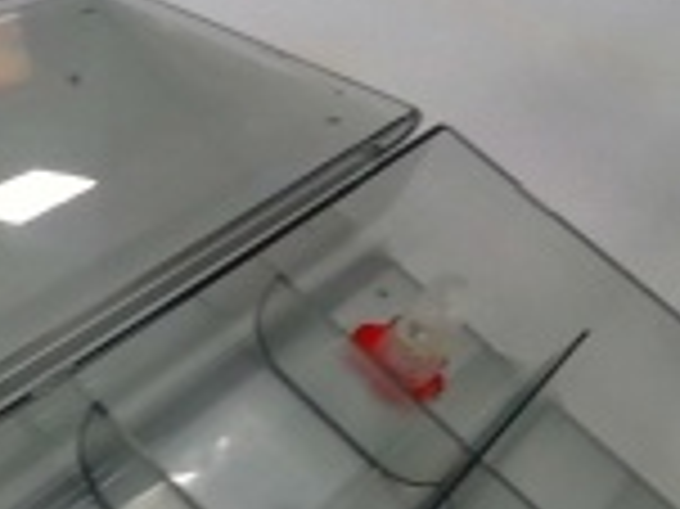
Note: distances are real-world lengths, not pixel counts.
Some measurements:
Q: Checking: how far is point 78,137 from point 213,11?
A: Approx. 8.9cm.
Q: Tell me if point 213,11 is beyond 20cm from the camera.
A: Yes.
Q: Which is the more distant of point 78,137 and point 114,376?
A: Point 78,137.
